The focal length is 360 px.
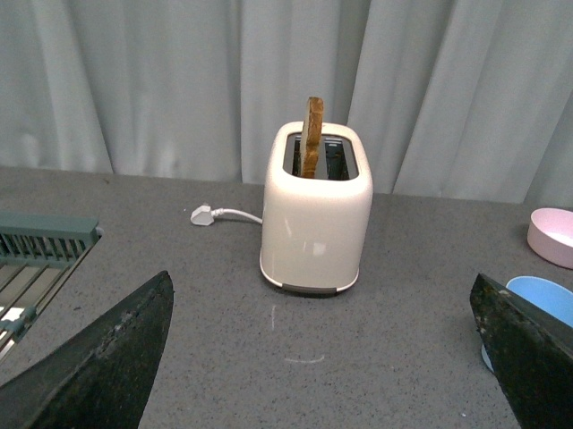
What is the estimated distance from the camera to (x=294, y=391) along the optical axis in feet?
1.20

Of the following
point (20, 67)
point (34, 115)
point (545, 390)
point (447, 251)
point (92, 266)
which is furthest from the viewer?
point (34, 115)

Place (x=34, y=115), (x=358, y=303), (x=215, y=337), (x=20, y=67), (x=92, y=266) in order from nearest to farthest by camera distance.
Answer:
(x=215, y=337) → (x=358, y=303) → (x=92, y=266) → (x=20, y=67) → (x=34, y=115)

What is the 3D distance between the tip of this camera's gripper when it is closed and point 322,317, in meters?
0.36

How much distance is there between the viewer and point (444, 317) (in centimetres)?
45.8

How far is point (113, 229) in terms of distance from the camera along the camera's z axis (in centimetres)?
58.1

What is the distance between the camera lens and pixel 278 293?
18.69 inches

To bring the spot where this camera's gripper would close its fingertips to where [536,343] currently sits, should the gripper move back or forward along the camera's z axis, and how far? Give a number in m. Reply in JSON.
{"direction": "back", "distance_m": 0.026}

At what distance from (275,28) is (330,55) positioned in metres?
0.10

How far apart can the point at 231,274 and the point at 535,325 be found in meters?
0.45

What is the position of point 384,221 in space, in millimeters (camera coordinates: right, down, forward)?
(175, 3, 638)

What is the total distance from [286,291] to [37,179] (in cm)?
57.8

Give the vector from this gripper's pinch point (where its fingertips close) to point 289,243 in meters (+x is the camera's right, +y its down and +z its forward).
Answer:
(-0.006, 0.010, 0.324)

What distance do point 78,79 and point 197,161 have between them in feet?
0.81

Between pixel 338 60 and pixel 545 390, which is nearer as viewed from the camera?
pixel 545 390

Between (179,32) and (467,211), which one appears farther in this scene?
(467,211)

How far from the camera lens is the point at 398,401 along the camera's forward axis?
363 millimetres

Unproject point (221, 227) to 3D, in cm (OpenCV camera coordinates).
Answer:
(-10.7, 1.3, 59.3)

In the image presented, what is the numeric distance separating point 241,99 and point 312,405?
1.634 ft

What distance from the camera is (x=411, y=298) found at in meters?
0.48

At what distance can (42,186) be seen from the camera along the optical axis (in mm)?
686

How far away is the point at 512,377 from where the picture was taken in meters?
0.08

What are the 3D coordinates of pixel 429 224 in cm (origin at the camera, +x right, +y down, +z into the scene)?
(25.6, 0.9, 63.7)

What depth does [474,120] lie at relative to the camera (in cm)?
62.5

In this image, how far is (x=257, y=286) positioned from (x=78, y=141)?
1.617 ft

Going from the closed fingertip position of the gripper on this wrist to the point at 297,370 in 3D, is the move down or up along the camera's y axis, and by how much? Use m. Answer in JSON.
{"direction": "down", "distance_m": 0.145}

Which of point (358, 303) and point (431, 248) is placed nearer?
point (358, 303)
